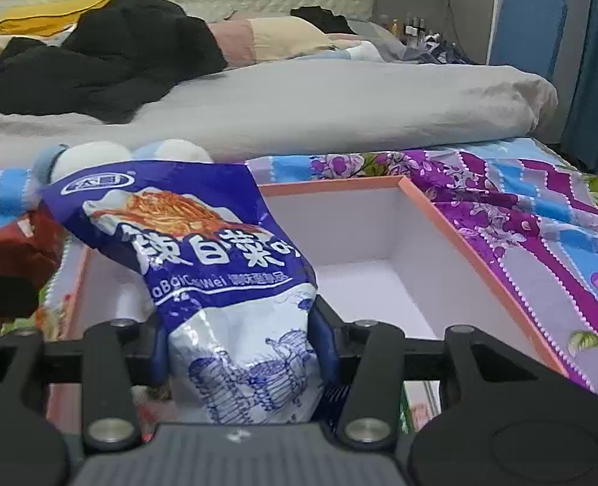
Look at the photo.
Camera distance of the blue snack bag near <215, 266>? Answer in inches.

5.2 inches

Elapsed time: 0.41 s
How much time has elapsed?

0.41 s

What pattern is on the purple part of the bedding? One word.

Floral

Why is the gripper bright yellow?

It isn't; the gripper is black.

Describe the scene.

A black gripper holds a blue and white snack bag over an open white box with a pinkish-orange rim. The box sits on colorful purple and blue bedding. Behind it are a long pale grey bolster-like shape, a dark crumpled cloth and other fabrics.

